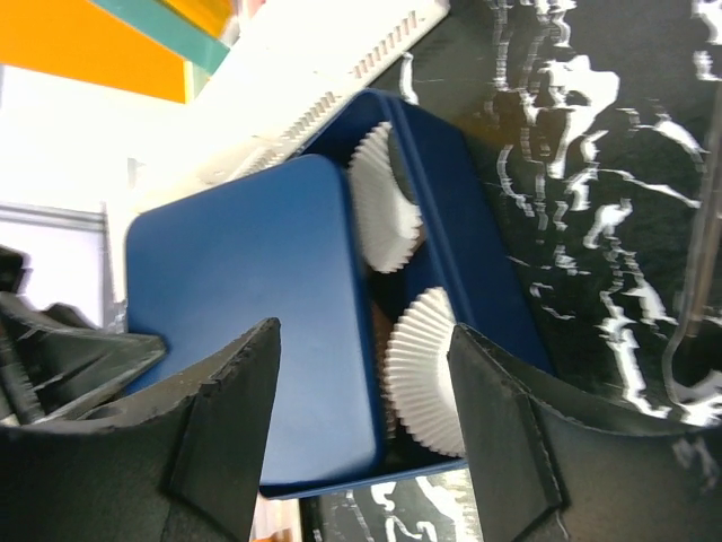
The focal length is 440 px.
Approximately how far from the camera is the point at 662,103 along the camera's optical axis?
0.177m

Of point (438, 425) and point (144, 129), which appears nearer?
point (438, 425)

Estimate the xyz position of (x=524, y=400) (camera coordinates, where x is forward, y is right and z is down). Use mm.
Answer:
(82, 29, 23)

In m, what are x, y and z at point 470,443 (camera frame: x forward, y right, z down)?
(0.117, 0.028, 0.045)

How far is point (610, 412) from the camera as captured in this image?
7.4 centimetres

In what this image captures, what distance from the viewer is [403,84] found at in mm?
285

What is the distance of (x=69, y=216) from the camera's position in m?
0.857

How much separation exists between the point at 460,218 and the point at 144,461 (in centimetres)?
17.1

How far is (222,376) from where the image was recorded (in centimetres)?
9.6

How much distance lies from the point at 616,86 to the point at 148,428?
216 mm

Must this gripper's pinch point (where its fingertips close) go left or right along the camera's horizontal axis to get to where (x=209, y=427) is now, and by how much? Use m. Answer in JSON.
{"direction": "left", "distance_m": 0.029}

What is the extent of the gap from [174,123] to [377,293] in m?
0.216

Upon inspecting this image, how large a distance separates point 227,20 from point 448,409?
0.256 meters

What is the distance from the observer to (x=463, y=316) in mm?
179

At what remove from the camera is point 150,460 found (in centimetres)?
6.3

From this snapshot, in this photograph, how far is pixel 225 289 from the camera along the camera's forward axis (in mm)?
265

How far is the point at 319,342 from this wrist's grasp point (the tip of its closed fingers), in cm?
8.3

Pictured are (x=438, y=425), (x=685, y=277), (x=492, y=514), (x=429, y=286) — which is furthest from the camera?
(x=429, y=286)

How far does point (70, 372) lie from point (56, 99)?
18.7 centimetres

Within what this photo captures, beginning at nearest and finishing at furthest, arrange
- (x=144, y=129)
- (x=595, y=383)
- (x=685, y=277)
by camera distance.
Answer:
1. (x=685, y=277)
2. (x=595, y=383)
3. (x=144, y=129)

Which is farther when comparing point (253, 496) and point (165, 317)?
point (165, 317)

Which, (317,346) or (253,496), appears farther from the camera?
(317,346)

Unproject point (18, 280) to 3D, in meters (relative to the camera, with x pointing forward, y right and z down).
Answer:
(0.338, -0.269, 0.004)

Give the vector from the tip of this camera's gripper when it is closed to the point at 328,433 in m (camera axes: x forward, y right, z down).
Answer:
(0.068, -0.016, 0.058)

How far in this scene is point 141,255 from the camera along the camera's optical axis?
1.002ft

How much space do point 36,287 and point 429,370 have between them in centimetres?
84.2

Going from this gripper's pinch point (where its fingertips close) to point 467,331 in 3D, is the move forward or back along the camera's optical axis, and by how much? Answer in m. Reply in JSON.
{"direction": "back", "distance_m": 0.018}
